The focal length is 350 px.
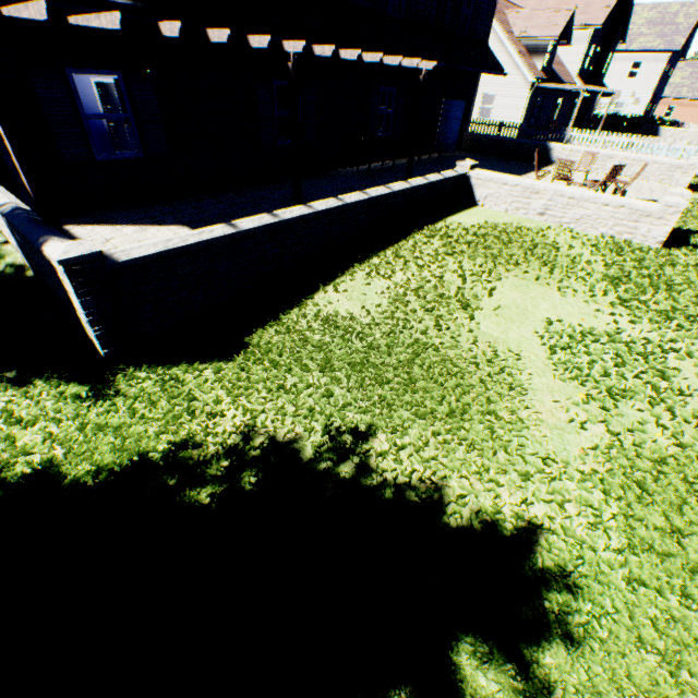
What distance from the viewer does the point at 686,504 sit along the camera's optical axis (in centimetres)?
334

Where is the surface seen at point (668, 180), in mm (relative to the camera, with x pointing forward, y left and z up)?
(14539, -13290, 7020)

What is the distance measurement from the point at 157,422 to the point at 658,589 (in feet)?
16.7

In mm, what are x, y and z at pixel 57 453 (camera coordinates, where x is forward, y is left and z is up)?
(3969, 3318, -1184)

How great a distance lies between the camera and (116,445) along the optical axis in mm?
3994

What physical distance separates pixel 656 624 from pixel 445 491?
1746 mm

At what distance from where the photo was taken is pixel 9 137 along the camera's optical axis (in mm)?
4387

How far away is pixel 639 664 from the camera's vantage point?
2500 mm

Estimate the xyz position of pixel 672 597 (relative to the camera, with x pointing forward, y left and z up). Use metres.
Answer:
(2.83, -2.62, -2.01)

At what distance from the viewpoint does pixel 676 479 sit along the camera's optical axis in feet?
11.5

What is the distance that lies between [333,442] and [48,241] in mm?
4408

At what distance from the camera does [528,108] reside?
23.7m

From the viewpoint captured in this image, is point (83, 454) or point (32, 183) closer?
point (83, 454)

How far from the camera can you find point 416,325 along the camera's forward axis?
555cm

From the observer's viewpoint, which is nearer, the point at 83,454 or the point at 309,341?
the point at 83,454

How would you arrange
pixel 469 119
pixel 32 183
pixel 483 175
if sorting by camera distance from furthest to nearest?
1. pixel 469 119
2. pixel 483 175
3. pixel 32 183

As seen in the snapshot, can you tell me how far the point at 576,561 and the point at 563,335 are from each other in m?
3.39

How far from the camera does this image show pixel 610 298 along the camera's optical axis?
618 centimetres

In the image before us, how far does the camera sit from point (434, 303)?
600cm

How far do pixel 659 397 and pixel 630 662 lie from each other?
10.1ft

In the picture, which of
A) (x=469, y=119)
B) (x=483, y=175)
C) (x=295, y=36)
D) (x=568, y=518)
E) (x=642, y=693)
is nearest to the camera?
(x=642, y=693)

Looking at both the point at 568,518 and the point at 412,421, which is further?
the point at 412,421

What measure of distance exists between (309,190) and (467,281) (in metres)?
6.26
